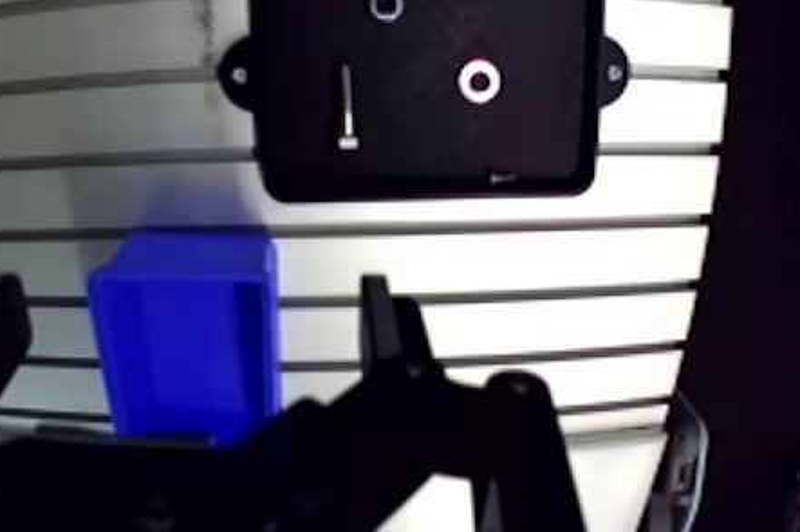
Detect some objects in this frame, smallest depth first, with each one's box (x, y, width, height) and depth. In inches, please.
- silver metal washer: [457, 58, 45, 47], 15.1 in
- silver metal bolt: [338, 63, 21, 87], 15.2 in
- blue plastic bin: [88, 231, 192, 213], 17.8 in

